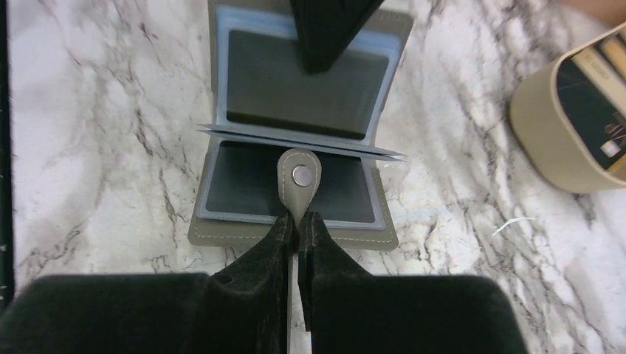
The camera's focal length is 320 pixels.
From this vantage point, how far off is the tan oval tray at 546,125? A rough figure will do. Spell it out. twenty-two centimetres
From this vantage point, how far off is the spot at pixel 204,104? A rough figure will do. Spell it out. twenty centimetres
From this vantage point, how far off is the spot at pixel 21,192? A rough figure will do. Spell it out. seventeen centimetres
From this vantage point, how far off is the spot at pixel 177,200? A rough figure will do. Spell it out. nineteen centimetres
From this vantage point, how far off is the spot at pixel 109,38? A rough figure will do. Spell it out. twenty centimetres
From this vantage point, how far off is the spot at pixel 306,231? A rough figure will do. Spell it out. eleven centimetres
Tell me the distance between the spot at pixel 306,231 and the tan oval tray at 546,125. A rough figure will do. Spell it out. twenty centimetres
Give me the depth of the spot at pixel 152,261. A rough figure will do. Spell it out. eighteen centimetres
